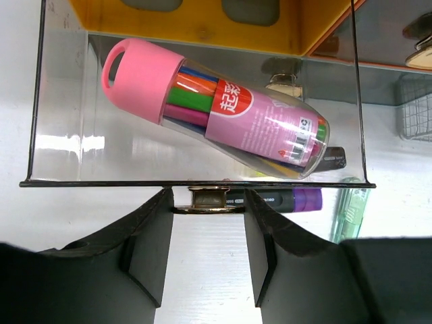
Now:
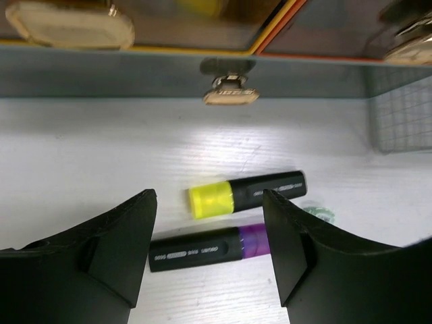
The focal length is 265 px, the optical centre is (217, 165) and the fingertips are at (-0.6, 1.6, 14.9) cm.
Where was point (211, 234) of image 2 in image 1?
[271, 189]
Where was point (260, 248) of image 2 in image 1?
[307, 205]
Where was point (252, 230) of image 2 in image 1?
[303, 191]
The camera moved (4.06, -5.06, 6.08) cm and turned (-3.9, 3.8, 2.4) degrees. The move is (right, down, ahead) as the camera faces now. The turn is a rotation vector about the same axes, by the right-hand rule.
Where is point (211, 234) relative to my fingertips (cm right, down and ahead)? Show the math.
Same point in image 1: (271, 189)
Lens distortion: small
Corrected for the turn = (271, 189) rotated by (3.9, -3.8, -2.4) degrees = (253, 169)
Disparity in y = 169 - 234 = -65 px
Pixels from centre = 169 - 165 = 4 px
Depth = (focal length × move down - pixels from centre × move ahead) / disparity = (265 × (-5.06) - 4 × 6.08) / (-65) = (-1340.9 - 24.32) / (-65) = -1365.22 / (-65) = 21.0 cm
Right of the camera = (x - centre x) × depth / focal length = (211 - 217) × 21.0 / 265 = -0.5 cm
Down from the camera = (y - centre y) × depth / focal length = (234 - 165) × 21.0 / 265 = 5.5 cm
From the fingertips = (right, down, depth) - fingertips = (-0.5, 5.5, 21.0) - (-0.6, 1.6, 14.9) = (0.1, 3.9, 6.1) cm
Between the fingers? no
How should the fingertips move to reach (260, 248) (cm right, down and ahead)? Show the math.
Same point in image 1: (307, 205)
Lens distortion: small
Corrected for the turn = (307, 205) rotated by (3.9, -3.8, -2.4) degrees = (288, 183)
Disparity in y = 183 - 248 = -65 px
Pixels from centre = 183 - 165 = 18 px
Depth = (focal length × move down - pixels from centre × move ahead) / disparity = (265 × (-5.06) - 18 × 6.08) / (-65) = (-1340.9 - 109.44) / (-65) = -1450.34 / (-65) = 22.3 cm
Right of the camera = (x - centre x) × depth / focal length = (260 - 217) × 22.3 / 265 = 3.6 cm
Down from the camera = (y - centre y) × depth / focal length = (248 - 165) × 22.3 / 265 = 7.0 cm
From the fingertips = (right, down, depth) - fingertips = (3.6, 7.0, 22.3) - (-0.6, 1.6, 14.9) = (4.2, 5.4, 7.4) cm
Between the fingers? no
